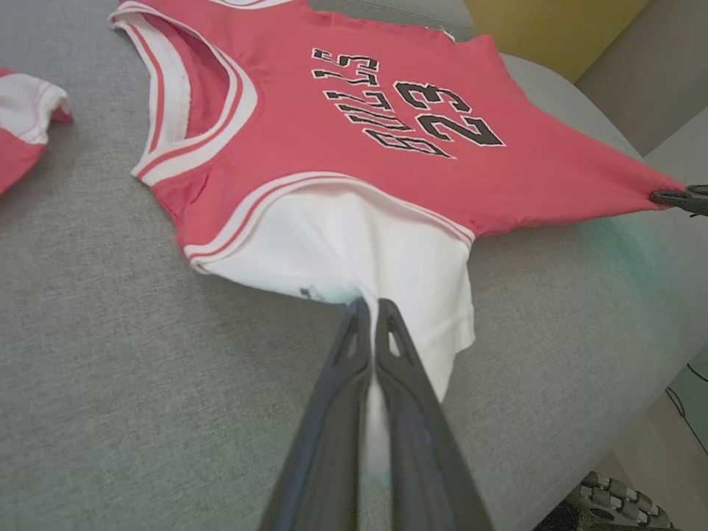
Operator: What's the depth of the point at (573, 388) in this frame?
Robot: 246 millimeters.
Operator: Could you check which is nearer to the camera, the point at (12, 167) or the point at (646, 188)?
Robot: The point at (12, 167).
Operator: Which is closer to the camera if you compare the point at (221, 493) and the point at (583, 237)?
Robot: The point at (221, 493).
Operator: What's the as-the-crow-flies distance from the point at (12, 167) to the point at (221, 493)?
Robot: 171 millimeters.
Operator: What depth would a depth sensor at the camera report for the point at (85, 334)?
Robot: 152 millimeters.
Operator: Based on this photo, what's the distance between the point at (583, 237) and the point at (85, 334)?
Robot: 385 millimeters.
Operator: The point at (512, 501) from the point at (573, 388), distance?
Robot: 101 millimeters.
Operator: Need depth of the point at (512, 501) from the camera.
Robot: 187 millimeters.
